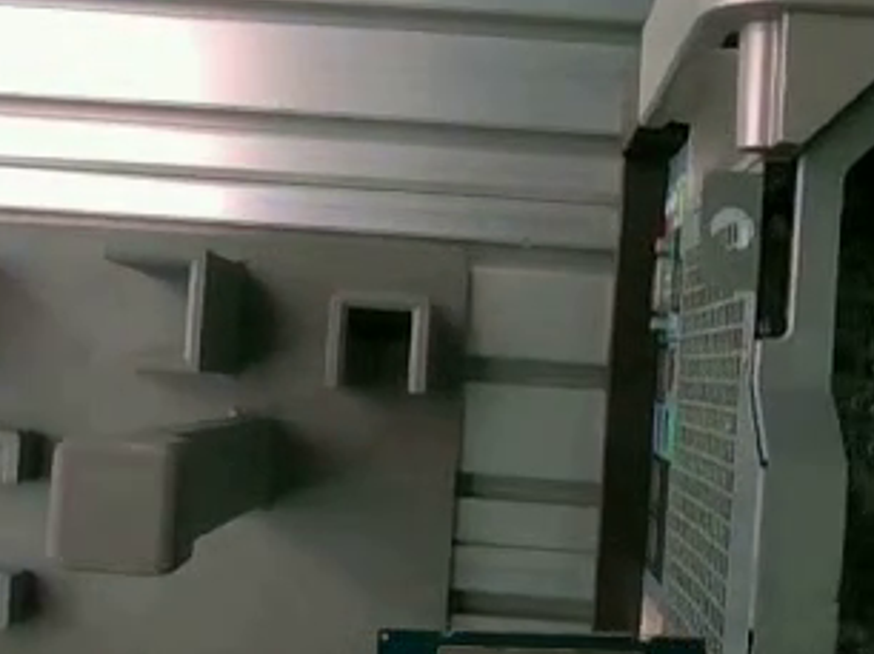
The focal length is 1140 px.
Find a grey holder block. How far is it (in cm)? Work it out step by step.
Location: (135, 501)
Endpoints: (154, 436), (171, 569)
Size in pixels = sqrt((171 - 154)^2 + (569 - 436)^2) = 134 px
True size: about 2.9 cm
Depth = focal length * true size / size in pixels = 1140 * 2.9 / 134 = 24.7 cm
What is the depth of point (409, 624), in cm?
38.2
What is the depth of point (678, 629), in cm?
29.7
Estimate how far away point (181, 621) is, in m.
0.38
